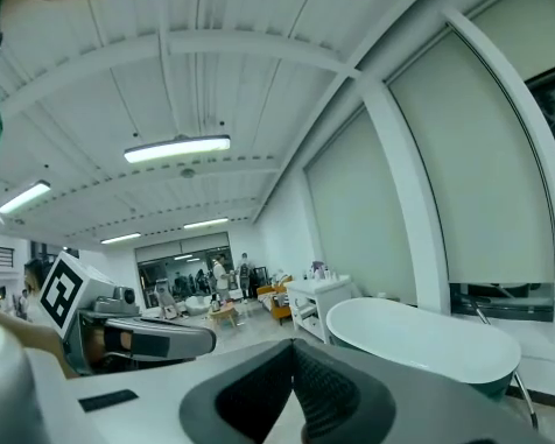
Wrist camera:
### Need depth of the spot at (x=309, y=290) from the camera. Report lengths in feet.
6 feet

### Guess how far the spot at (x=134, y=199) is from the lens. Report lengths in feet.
10 feet

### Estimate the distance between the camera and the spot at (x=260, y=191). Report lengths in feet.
14 feet

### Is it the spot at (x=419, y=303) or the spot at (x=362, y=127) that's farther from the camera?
The spot at (x=362, y=127)

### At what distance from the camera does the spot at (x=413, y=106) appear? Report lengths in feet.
4 feet

